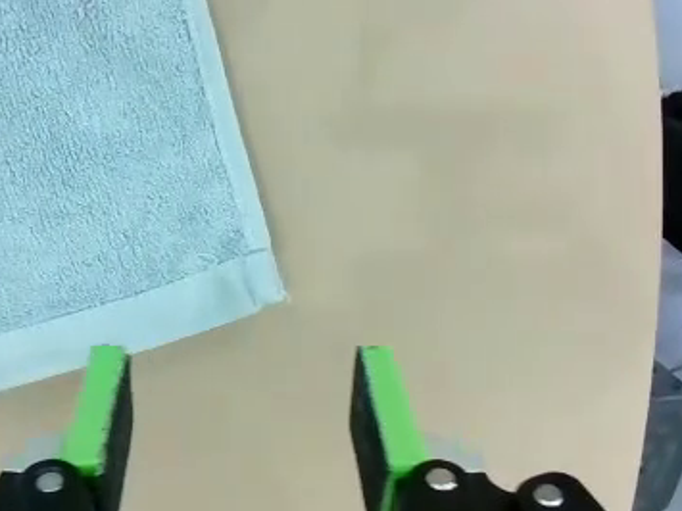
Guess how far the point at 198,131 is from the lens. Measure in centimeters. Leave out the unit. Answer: 21
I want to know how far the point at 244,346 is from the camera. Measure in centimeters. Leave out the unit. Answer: 24
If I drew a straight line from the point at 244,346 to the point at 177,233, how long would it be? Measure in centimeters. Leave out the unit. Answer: 5
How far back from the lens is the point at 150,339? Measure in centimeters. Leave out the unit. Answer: 23
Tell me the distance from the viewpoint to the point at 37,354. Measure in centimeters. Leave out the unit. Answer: 21
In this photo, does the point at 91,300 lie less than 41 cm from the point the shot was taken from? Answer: yes
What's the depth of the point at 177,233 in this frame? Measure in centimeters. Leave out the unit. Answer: 22
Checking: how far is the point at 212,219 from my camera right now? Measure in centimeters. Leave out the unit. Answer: 22
